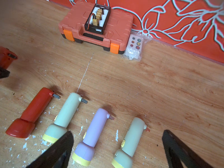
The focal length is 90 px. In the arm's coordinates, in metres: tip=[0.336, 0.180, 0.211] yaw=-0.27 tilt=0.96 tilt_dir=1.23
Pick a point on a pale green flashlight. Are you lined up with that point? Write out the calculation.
Pale green flashlight: pixel (131, 135)
Spot straight below the gripper: (111, 136)
Gap right in the image ~ 0.050 m
Gap up in the image ~ 0.002 m
Image right, in the arm's axes = (cos(yaw), sin(yaw)) = (cos(-0.27), sin(-0.27)) = (0.964, -0.267)
Image up, in the arm's axes = (-sin(yaw), cos(yaw)) = (0.267, 0.964)
Move = gap right * image right + gap up * image up = 0.050 * (0.964, -0.267) + 0.002 * (0.267, 0.964) = (0.049, -0.011) m
Target = tip + move = (0.336, 0.180) + (0.049, -0.011) = (0.385, 0.169) m
Length of the move = sqrt(0.049**2 + (-0.011)**2) = 0.050 m
Lined up (within 0.02 m)? 0.050 >= 0.02, so no
